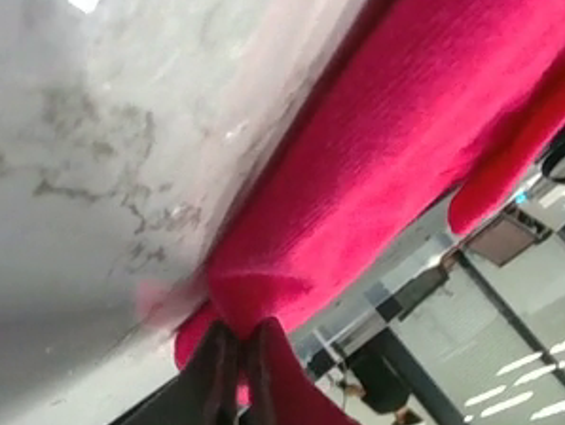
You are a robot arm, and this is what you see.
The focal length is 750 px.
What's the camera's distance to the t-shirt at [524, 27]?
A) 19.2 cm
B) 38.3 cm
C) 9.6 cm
C
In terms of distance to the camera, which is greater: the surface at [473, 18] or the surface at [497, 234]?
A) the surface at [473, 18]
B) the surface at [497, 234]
B
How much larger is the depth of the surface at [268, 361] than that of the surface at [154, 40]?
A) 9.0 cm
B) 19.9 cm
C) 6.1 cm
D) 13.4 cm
C
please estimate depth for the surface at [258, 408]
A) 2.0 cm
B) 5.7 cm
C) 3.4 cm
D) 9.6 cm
D
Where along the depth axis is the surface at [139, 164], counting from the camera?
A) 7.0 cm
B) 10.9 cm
A
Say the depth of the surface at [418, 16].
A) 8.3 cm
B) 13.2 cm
A
